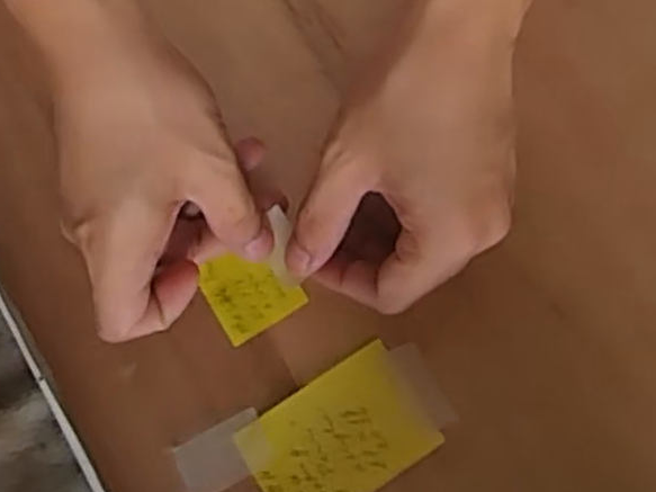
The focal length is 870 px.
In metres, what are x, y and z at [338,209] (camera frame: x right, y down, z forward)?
(0.004, -0.016, 0.353)

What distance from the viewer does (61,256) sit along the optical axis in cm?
38.8

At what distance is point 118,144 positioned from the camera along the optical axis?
307 millimetres

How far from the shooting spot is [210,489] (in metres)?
0.373

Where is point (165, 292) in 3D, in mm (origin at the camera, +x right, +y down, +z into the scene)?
(-66, 18, 356)

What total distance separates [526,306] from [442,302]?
0.039 meters

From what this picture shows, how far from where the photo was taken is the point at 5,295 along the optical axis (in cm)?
37.4

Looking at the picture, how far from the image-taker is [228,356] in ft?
1.266

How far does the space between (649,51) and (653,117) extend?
34 millimetres

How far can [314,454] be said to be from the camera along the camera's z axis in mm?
378

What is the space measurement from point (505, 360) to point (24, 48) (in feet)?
0.883

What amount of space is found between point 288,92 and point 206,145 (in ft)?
0.325

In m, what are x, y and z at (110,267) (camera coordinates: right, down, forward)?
(-0.082, 0.007, 0.325)

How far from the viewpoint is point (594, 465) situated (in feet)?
1.261

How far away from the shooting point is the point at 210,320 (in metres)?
0.388

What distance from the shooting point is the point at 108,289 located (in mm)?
334
